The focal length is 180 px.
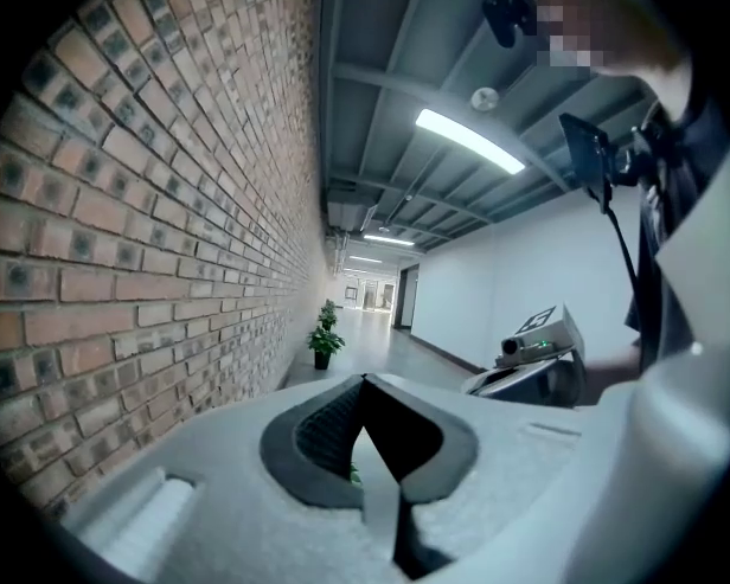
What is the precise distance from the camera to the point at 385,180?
7.718ft

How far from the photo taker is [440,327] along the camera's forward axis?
13.120 feet

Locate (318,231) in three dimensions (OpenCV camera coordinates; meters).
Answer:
(-0.834, -1.079, 3.034)

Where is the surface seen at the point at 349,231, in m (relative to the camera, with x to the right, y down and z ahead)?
(-0.353, -1.340, 3.823)

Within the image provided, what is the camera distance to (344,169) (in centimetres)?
225.6

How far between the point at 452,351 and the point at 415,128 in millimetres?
3821

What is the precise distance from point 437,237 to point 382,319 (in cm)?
250.7

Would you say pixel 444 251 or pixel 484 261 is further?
pixel 444 251

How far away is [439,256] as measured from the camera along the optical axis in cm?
442.6

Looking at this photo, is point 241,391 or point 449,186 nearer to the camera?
point 241,391

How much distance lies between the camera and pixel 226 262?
1.910 ft

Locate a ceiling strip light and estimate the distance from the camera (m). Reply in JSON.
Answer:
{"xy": [471, 143], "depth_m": 1.159}

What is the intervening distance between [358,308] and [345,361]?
175.0 cm

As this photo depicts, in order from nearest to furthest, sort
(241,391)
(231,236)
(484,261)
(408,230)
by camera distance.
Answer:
(231,236) → (241,391) → (484,261) → (408,230)

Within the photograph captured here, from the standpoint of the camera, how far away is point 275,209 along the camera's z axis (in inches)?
38.07

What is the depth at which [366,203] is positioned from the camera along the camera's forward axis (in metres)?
2.58

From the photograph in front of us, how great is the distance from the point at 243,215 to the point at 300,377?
209.6 centimetres

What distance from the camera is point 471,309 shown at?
317.0cm
